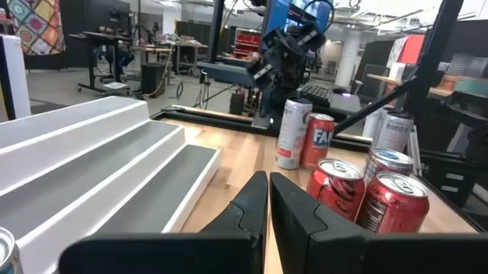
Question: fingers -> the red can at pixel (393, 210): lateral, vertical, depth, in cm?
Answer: 14.7 centimetres to the right, 10.5 centimetres down, 12.4 centimetres forward

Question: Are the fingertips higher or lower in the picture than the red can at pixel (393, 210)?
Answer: higher

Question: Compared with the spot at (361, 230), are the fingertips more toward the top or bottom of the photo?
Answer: top

